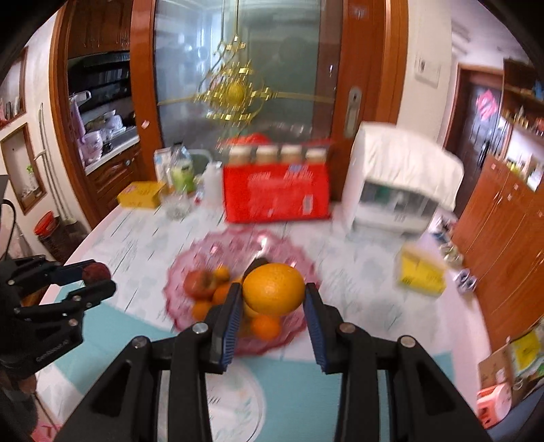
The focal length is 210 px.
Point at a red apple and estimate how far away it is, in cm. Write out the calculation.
Pixel: (201, 283)
Opposite edges: (200, 269), (200, 300)
Span in the image = 300 - 269 = 31 px
True span ~ 5.2 cm
Distance = focal length * true span / span in the image = 210 * 5.2 / 31 = 35.2 cm
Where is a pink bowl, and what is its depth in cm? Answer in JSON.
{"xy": [235, 247], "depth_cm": 44.5}
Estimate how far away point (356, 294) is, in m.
0.407
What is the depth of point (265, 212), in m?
0.532
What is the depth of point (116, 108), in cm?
134.3
